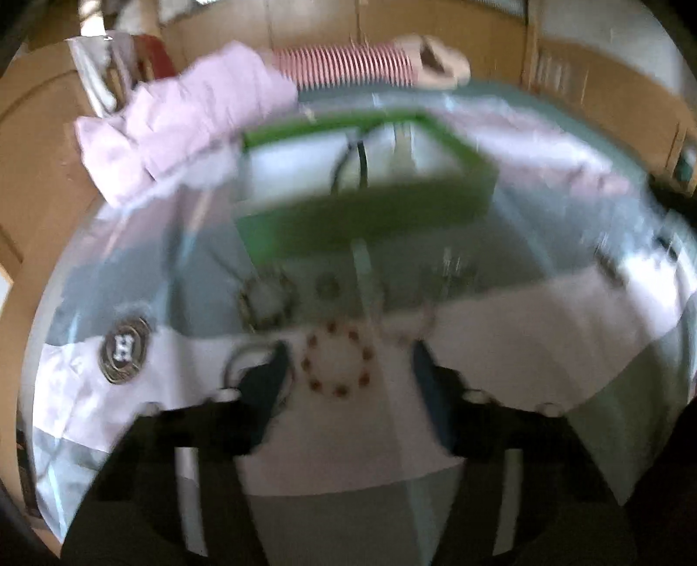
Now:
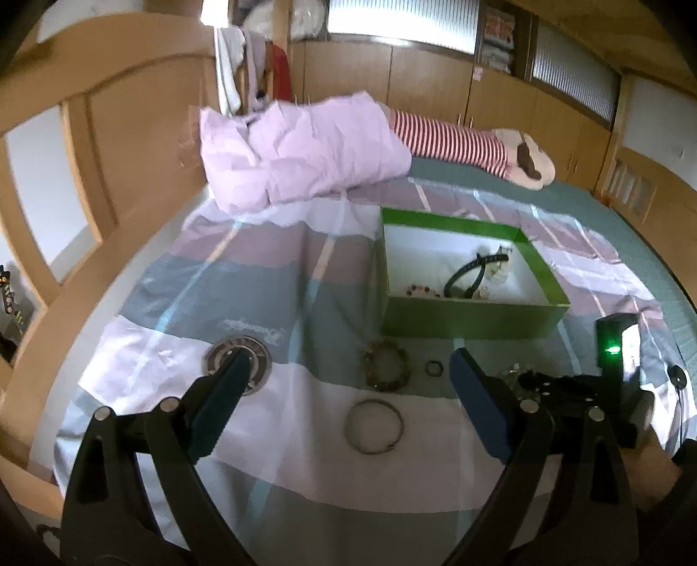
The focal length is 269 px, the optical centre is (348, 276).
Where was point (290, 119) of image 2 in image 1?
[159, 93]
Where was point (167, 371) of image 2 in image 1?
[79, 379]
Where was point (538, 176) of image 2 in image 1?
[450, 74]
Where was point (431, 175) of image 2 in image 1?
[321, 96]
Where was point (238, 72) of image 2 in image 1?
[109, 73]
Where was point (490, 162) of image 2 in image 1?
[393, 73]
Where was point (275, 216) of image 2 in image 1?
[160, 190]
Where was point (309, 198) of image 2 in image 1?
[192, 161]
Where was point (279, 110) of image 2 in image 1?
[146, 90]
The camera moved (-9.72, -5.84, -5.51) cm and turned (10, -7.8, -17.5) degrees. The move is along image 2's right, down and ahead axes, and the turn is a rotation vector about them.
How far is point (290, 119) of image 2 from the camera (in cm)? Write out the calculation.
Same point in image 1: (159, 93)
Lens distortion: too large to triangulate
Depth ≈ 55.6 cm
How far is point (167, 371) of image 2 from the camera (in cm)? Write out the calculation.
Same point in image 1: (79, 379)
Lens distortion: too large to triangulate
Depth ≈ 25.1 cm
